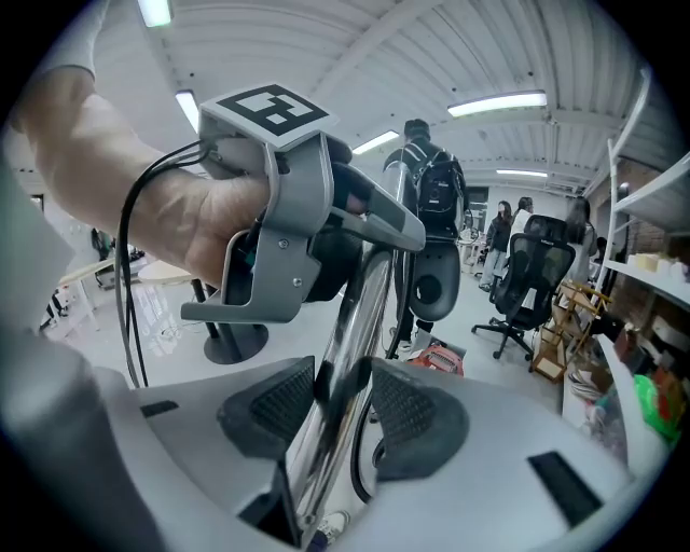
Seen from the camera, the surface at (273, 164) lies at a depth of 8.2cm.
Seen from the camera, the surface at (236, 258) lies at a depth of 10.4cm.
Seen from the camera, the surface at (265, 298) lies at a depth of 10.1cm.
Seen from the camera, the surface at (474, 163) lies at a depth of 303.2cm.
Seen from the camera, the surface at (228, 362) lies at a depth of 95.6cm.
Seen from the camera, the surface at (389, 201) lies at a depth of 12.1cm.
